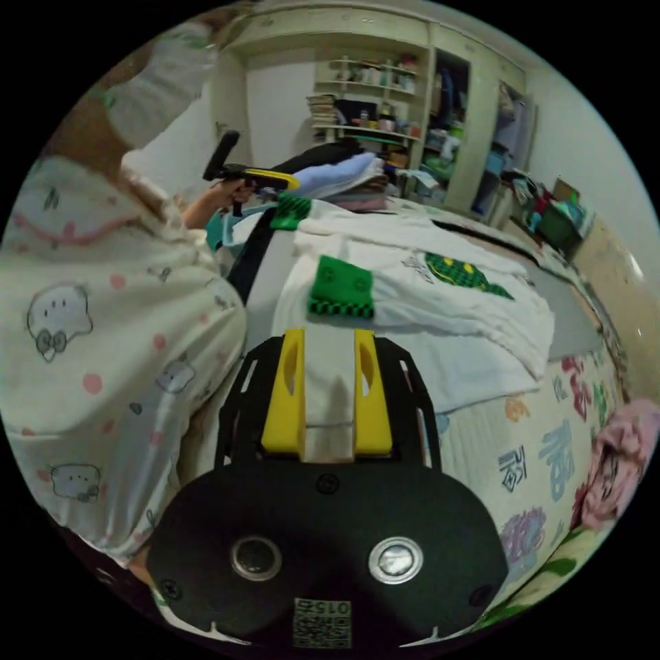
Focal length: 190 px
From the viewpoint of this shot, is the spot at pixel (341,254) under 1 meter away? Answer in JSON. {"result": true}
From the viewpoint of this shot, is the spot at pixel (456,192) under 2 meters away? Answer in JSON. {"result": false}
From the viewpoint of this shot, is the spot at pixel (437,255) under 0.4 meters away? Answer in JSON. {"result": false}
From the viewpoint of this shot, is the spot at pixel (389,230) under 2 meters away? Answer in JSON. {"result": true}
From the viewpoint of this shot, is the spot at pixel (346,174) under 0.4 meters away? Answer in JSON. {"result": false}
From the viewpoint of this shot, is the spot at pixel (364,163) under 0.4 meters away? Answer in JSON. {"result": false}
